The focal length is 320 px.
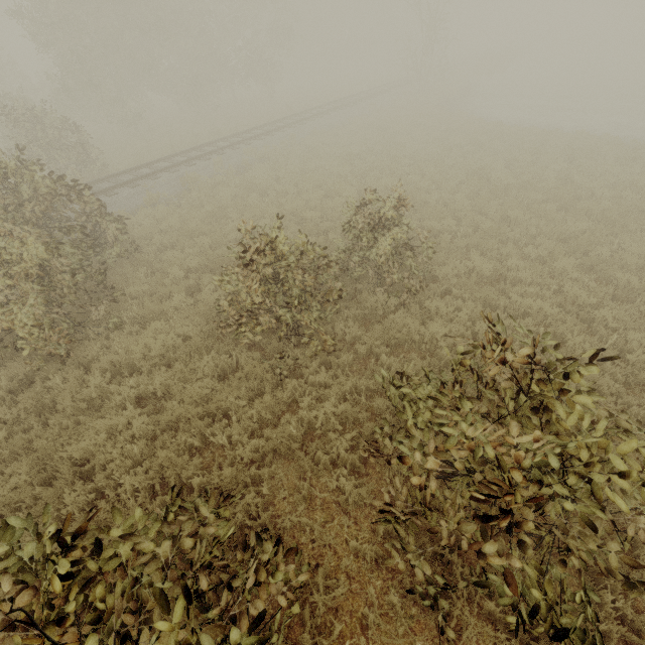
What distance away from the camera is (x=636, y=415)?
17.2 feet

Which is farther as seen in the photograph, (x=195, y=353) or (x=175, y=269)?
(x=175, y=269)

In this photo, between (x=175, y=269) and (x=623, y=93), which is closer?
(x=175, y=269)

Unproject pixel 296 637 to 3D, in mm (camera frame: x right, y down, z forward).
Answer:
(-295, 3620, 3707)

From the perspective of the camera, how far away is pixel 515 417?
9.87 feet

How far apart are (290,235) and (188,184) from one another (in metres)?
6.50

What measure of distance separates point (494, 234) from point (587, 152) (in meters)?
9.06

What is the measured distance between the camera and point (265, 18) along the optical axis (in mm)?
34719

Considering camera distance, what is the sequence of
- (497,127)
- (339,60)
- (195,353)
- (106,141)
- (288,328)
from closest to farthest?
(195,353)
(288,328)
(497,127)
(106,141)
(339,60)

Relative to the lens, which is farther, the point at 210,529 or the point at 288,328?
the point at 288,328

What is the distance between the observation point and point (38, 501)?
4.68 m

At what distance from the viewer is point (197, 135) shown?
1956 cm

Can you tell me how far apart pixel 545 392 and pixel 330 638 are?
348 cm

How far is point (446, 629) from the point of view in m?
3.27

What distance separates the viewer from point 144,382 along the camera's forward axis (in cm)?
620

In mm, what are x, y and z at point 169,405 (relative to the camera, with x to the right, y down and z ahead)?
(-2648, 1442, 5594)

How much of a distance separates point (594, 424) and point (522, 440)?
1.36m

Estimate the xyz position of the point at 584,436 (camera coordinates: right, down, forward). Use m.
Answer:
(2.45, 1.07, 3.03)

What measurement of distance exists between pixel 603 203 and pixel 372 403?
10665 millimetres

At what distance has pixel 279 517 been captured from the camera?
15.2ft

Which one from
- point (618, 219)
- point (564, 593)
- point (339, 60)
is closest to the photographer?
point (564, 593)

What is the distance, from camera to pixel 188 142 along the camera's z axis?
19484 mm
